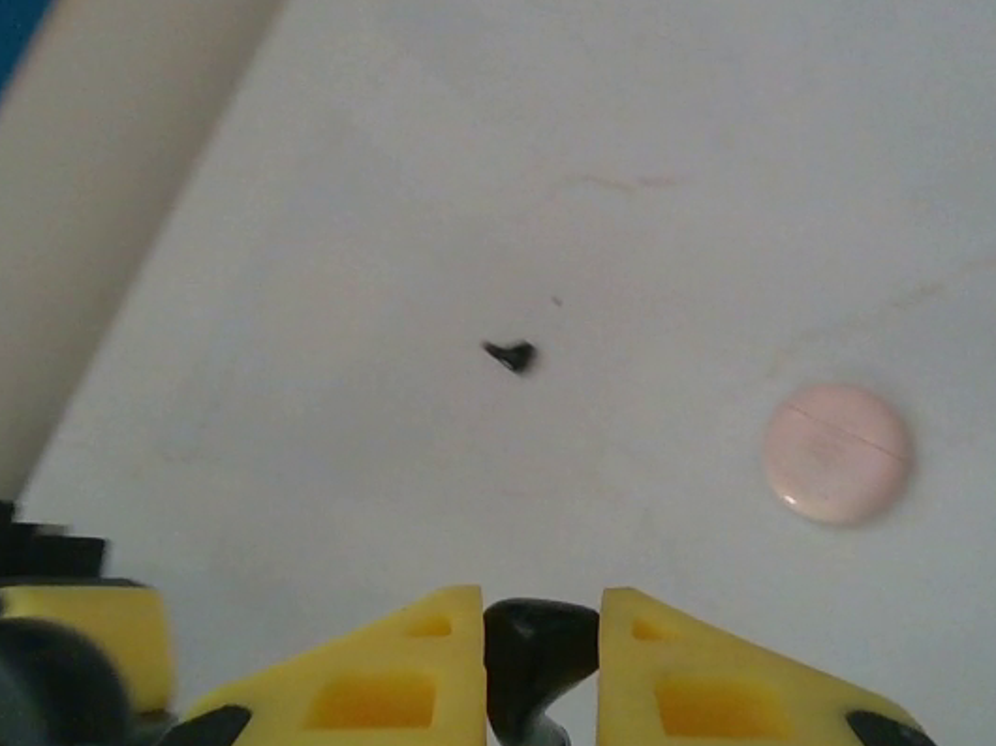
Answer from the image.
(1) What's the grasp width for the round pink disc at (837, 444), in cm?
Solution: ~4.9 centimetres
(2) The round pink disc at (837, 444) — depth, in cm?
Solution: ~25.7 centimetres
